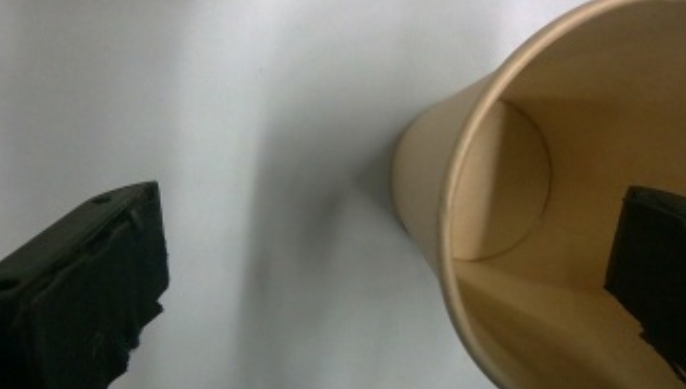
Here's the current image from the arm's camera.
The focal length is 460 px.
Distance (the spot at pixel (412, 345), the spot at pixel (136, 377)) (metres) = 0.09
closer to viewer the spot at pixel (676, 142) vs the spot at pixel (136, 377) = spot at pixel (676, 142)
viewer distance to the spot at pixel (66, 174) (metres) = 0.13
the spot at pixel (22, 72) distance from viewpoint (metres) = 0.13
